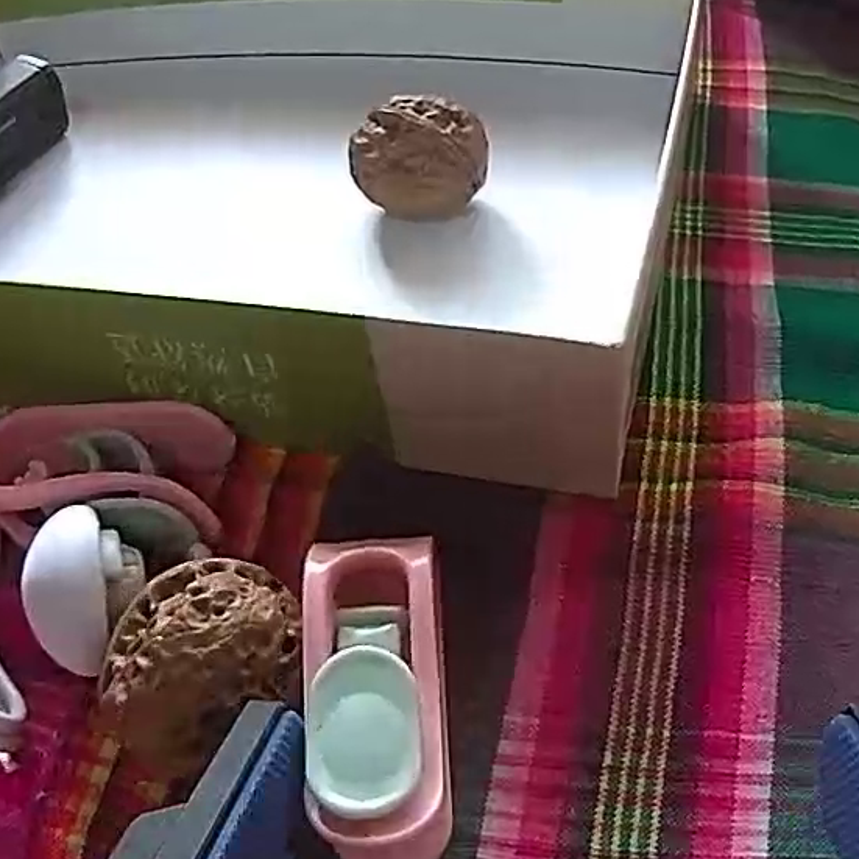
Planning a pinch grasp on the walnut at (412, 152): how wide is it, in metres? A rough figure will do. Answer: Close to 0.03 m.
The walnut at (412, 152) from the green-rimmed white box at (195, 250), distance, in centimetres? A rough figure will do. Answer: They're about 6 cm apart.
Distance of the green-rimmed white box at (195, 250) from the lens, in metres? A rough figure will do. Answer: Around 0.20 m.
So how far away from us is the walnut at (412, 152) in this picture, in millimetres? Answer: That's 192 mm.
